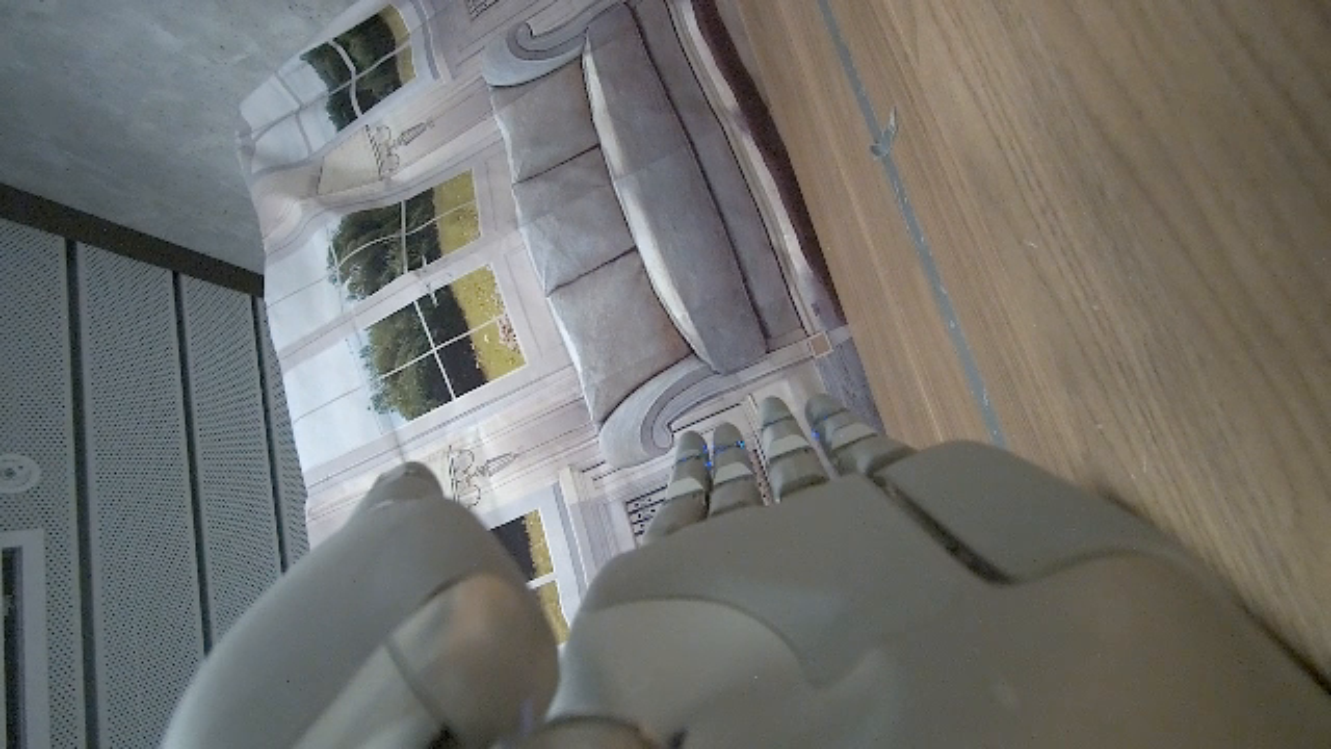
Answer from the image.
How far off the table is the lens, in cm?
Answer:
About 14.2 centimeters.
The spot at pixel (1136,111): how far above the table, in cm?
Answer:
About 0.0 centimeters.
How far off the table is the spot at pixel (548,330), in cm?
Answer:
About 38.6 centimeters.
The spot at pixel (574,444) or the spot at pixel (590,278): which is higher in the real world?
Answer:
The spot at pixel (574,444).
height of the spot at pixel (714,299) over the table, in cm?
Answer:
About 14.8 centimeters.
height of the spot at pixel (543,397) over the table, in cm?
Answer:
About 42.1 centimeters.
